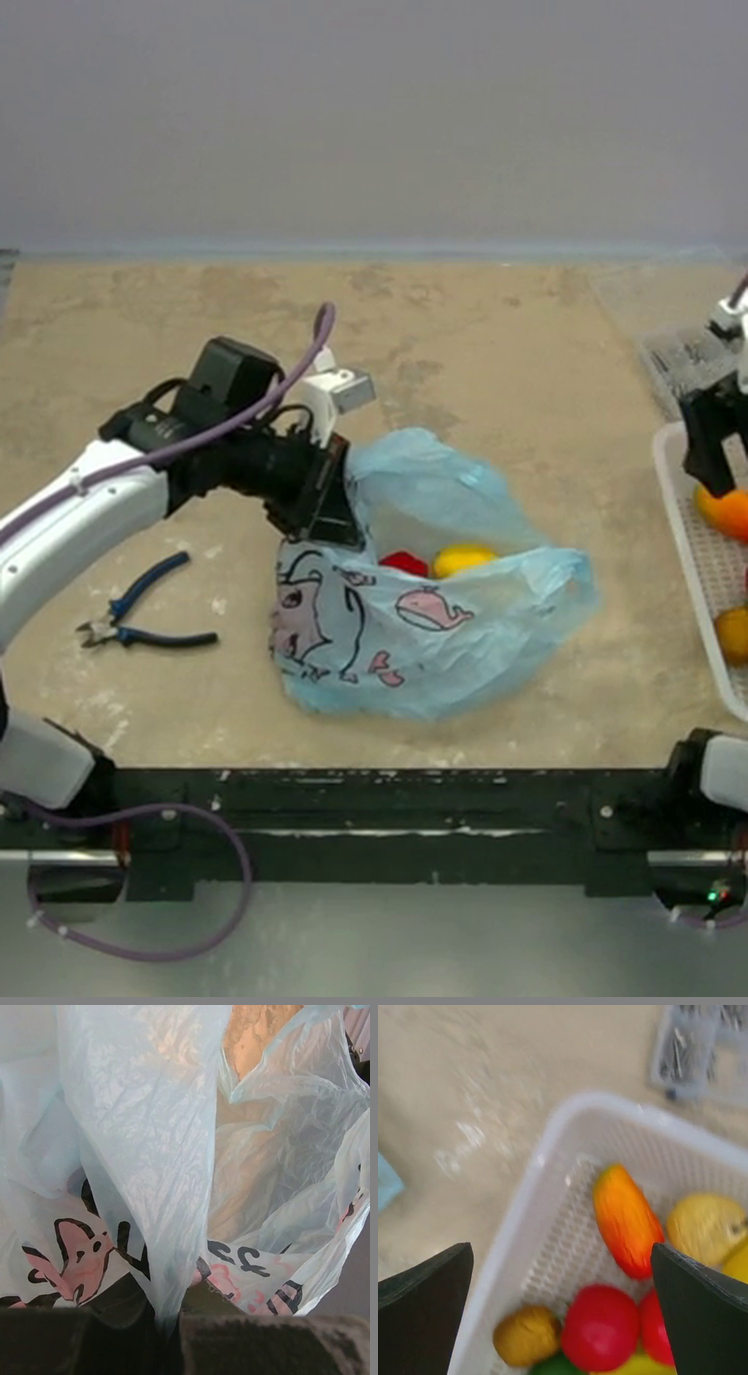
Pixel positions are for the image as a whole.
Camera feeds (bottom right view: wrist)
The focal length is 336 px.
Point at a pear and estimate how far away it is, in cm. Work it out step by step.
Pixel: (705, 1229)
Edge pixels: (674, 1206), (738, 1244)
Size in pixels = √((738 − 674)² + (1244 − 1206)²) = 74 px
Real size ≈ 6.4 cm
Depth = focal length × real size / size in pixels = 336 × 6.4 / 74 = 29.1 cm
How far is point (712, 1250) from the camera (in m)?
0.29
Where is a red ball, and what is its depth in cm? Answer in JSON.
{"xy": [601, 1324], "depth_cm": 29.0}
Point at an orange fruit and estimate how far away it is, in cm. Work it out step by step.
Pixel: (628, 1219)
Edge pixels: (602, 1237), (650, 1208)
Size in pixels = √((650 − 602)² + (1237 − 1208)²) = 56 px
Real size ≈ 5.4 cm
Depth = focal length × real size / size in pixels = 336 × 5.4 / 56 = 32.4 cm
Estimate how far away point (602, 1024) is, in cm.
34.6
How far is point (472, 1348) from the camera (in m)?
0.28
